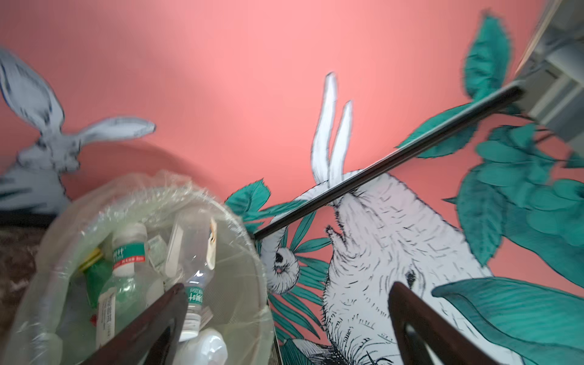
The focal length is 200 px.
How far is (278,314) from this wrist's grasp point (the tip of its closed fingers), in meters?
0.819

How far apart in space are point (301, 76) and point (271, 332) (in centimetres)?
38.0

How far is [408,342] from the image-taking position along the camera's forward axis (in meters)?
0.082

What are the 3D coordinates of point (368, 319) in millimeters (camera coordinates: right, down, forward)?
(250, 405, 618)

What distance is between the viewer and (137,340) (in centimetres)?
6.4

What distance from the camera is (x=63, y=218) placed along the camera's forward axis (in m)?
0.204

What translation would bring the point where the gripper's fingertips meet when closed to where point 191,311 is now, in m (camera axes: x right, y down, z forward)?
(-0.118, 0.107, 0.164)

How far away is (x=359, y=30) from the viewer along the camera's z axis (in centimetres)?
32.3

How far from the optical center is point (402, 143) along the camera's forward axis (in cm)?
64.4

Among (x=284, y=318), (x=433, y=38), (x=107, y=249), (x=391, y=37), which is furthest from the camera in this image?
(x=284, y=318)

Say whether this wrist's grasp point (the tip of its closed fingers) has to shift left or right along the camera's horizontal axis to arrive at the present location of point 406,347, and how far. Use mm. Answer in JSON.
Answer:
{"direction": "right", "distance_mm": 49}

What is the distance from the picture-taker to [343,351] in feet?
2.081

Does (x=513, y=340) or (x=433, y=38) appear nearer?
(x=433, y=38)

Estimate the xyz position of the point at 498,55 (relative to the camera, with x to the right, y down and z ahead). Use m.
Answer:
(0.478, -0.253, 0.459)

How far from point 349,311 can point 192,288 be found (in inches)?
21.83

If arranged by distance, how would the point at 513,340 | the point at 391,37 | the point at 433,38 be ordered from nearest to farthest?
1. the point at 391,37
2. the point at 433,38
3. the point at 513,340

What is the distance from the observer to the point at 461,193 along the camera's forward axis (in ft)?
1.870

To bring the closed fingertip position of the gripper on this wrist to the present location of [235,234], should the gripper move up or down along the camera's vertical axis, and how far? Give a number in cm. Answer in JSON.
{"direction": "down", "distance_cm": 4.7}

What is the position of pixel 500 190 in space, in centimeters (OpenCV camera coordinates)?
(55.5, 3.5, 52.8)

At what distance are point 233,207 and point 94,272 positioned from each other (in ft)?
1.218

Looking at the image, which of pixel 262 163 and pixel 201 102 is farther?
pixel 262 163

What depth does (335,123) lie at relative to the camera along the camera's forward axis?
1.572 feet

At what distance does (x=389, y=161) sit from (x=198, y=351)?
25.68 inches

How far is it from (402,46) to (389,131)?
0.234 meters

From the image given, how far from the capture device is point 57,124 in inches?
11.04

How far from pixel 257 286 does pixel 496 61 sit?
692 mm

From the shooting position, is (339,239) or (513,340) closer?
(513,340)
